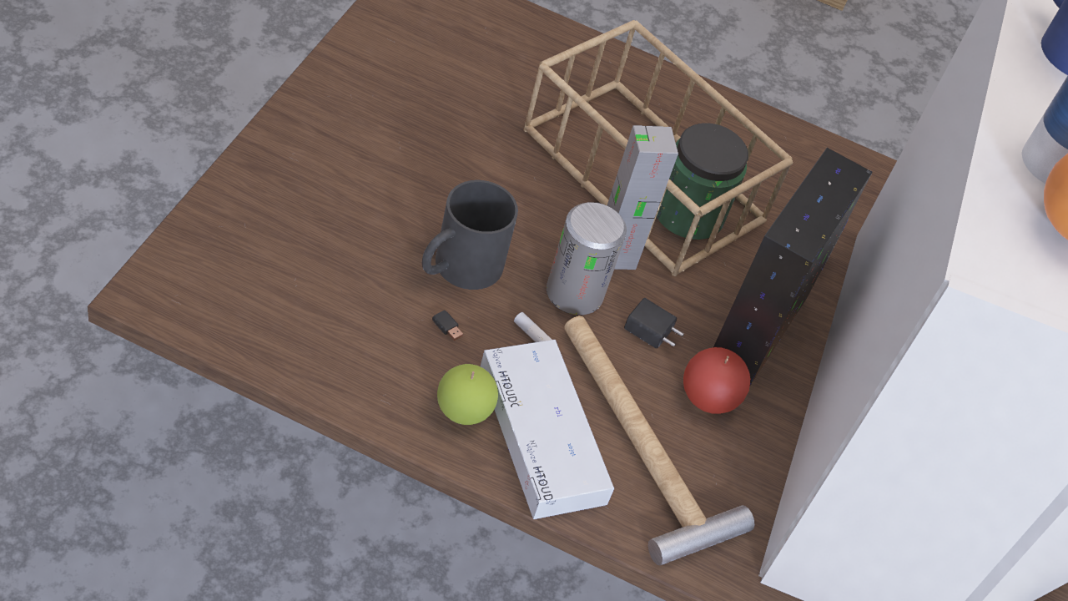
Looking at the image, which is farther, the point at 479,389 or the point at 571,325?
the point at 571,325

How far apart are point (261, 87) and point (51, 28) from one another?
1.285ft

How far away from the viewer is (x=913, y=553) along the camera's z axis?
4.387 ft

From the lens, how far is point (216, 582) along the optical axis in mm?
2017

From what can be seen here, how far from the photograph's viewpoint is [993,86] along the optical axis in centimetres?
125.4

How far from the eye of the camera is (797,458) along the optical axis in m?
1.521

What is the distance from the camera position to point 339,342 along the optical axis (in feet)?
5.069

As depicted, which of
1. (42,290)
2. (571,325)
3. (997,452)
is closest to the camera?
(997,452)

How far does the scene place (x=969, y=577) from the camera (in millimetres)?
1334

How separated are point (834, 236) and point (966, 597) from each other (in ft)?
1.312

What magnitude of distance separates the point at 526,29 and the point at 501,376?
0.591 metres

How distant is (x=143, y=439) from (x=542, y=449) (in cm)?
88.8

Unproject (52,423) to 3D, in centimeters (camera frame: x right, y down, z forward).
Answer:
(-70.2, 17.9, 212.5)

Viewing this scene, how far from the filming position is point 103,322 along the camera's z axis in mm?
1527

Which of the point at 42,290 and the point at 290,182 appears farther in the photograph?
the point at 42,290

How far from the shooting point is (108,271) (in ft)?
7.587

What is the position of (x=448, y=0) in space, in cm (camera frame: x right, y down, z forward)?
(-11.3, -39.5, 192.2)

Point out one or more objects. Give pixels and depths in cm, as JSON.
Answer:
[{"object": "plug", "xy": [447, 325], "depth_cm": 157.5}, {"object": "mug", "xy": [470, 247], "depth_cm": 156.8}]
